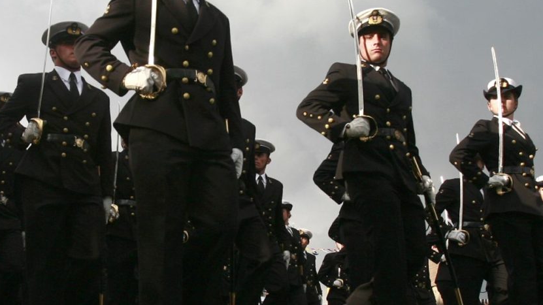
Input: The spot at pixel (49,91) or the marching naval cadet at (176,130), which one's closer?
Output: marching naval cadet at (176,130)
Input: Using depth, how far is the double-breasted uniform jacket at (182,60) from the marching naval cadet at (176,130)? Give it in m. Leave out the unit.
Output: 0.36
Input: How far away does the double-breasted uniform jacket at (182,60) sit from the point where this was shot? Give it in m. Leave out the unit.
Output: 4.31
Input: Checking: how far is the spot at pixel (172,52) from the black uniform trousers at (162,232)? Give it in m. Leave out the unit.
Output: 0.76
